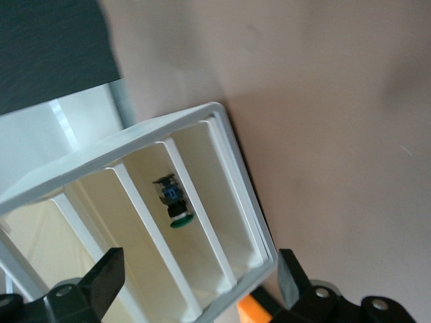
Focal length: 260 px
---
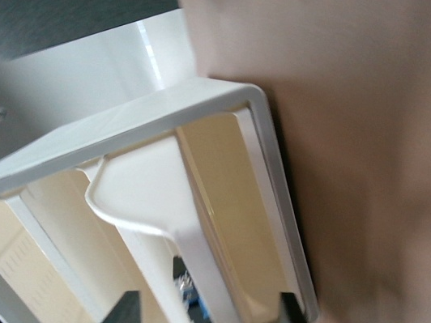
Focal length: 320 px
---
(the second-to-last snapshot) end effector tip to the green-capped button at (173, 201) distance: 23 cm
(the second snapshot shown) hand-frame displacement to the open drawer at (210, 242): 0 cm to the right / 4 cm up / 0 cm forward
